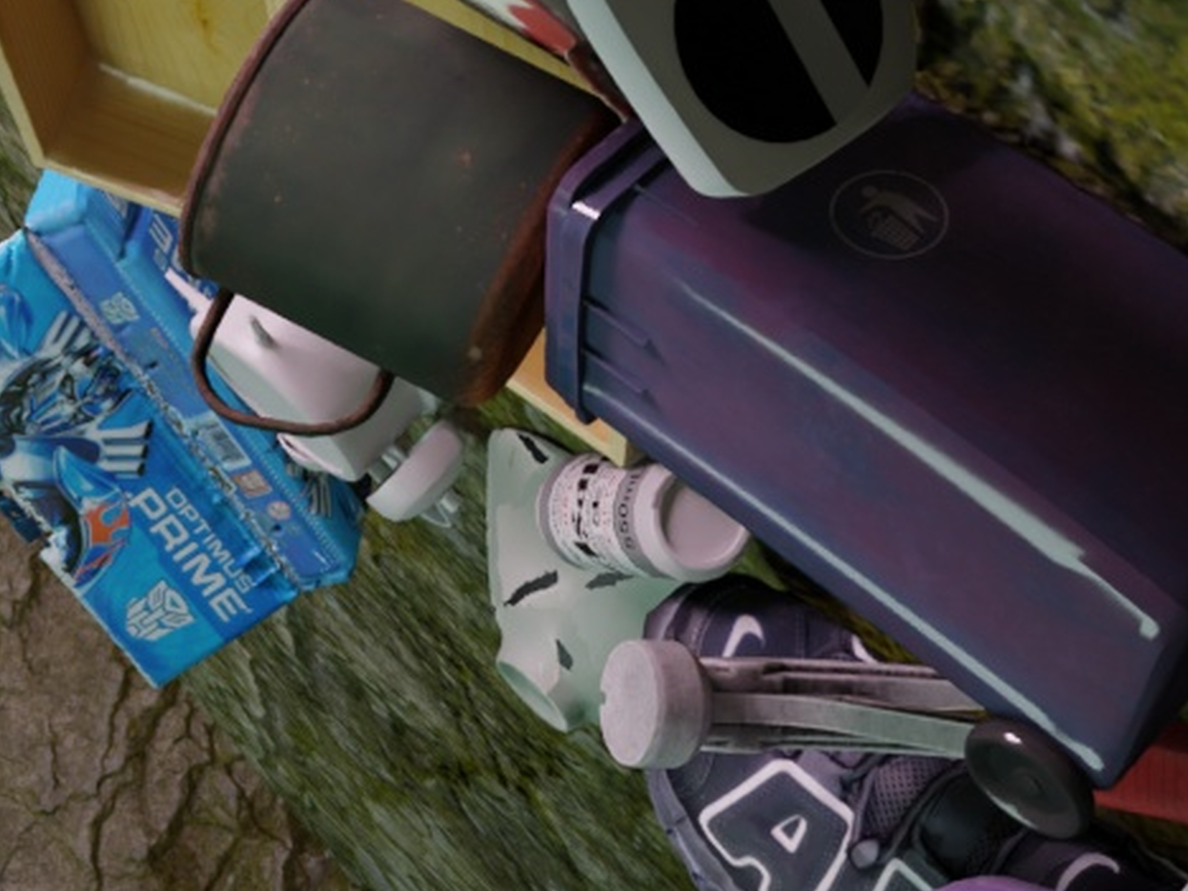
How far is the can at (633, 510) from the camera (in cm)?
81.1
